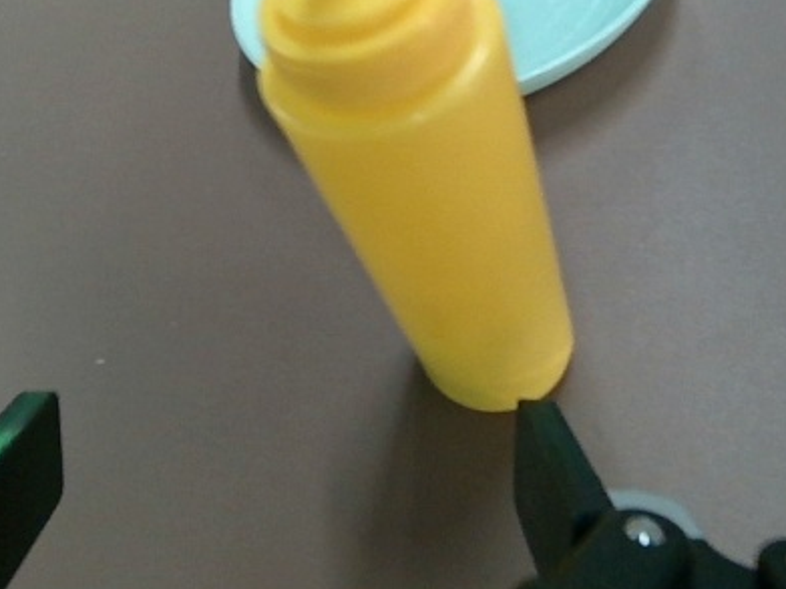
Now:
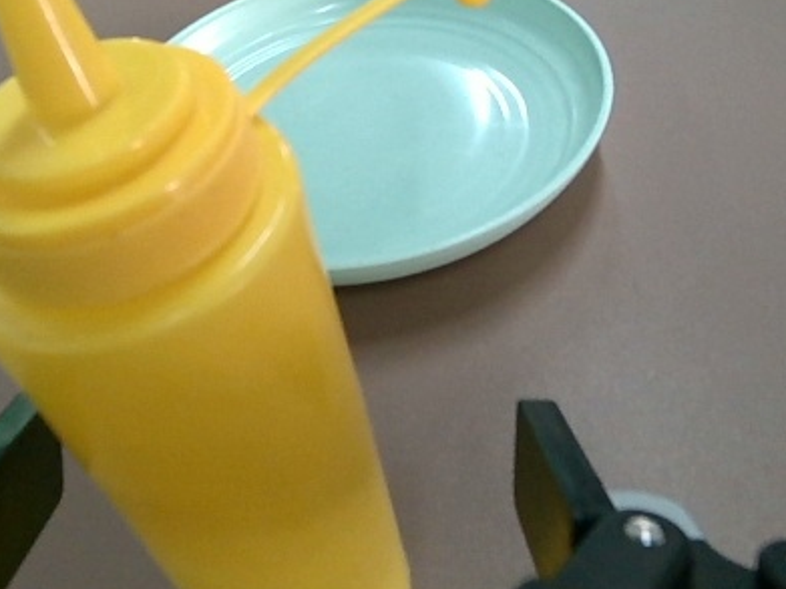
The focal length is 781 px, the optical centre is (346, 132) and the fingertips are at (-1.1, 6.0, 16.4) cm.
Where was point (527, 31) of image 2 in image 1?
out of view
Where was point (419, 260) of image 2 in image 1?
[532, 81]
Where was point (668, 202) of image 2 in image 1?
[741, 1]
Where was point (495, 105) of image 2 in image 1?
out of view
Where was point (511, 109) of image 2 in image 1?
out of view
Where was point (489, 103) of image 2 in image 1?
out of view
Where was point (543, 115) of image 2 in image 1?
out of view
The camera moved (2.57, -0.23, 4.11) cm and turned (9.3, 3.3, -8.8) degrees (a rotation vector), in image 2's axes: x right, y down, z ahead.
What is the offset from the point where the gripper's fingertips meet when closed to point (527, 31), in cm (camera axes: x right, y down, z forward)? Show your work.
Same point in image 1: out of view, so can't triangulate
Estimated depth: about 34.1 cm
Right of the camera = (x - centre x) * depth / focal length = (527 - 346) * 34.1 / 781 = 7.9 cm
Down from the camera = (y - centre y) * depth / focal length = (31 - 132) * 34.1 / 781 = -4.4 cm
Offset = (right, down, depth) - fingertips = (7.9, -4.4, 34.1) - (-1.1, 6.0, 16.4) = (9.0, -10.4, 17.7) cm
Between the fingers? no
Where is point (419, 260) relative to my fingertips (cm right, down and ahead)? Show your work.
Same point in image 1: (532, 81)
Lens distortion: small
With the camera's turn undone = (532, 81) rotated by (-9.3, -3.3, 8.8) degrees = (482, 233)
Shift in x = 482 - 419 = 63 px
Pixels from centre = 482 - 346 = 136 px
Depth = (focal length * move right - pixels from centre * move ahead) / shift = (781 * 2.57 - 136 * 4.11) / 63 = (2007.17 - 558.96) / 63 = 1448.21 / 63 = 23.0 cm
Right of the camera = (x - centre x) * depth / focal length = (419 - 346) * 23.0 / 781 = 2.1 cm
Down from the camera = (y - centre y) * depth / focal length = (260 - 132) * 23.0 / 781 = 3.8 cm
Offset = (right, down, depth) - fingertips = (2.1, 3.8, 23.0) - (-1.1, 6.0, 16.4) = (3.2, -2.2, 6.6) cm
Between the fingers? no
